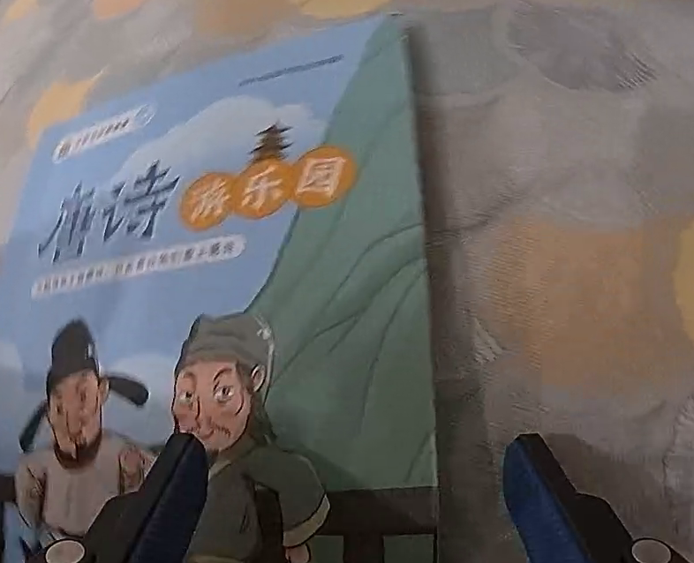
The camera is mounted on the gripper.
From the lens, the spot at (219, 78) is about 19.1 cm away.
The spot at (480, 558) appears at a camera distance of 10.7 cm.
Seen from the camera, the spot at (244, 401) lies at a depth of 13.4 cm.
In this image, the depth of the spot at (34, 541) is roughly 13.7 cm.
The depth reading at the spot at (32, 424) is 15.5 cm.
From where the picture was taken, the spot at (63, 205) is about 19.3 cm away.
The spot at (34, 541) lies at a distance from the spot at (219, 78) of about 17.5 cm.
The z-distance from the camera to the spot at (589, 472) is 10.6 cm.
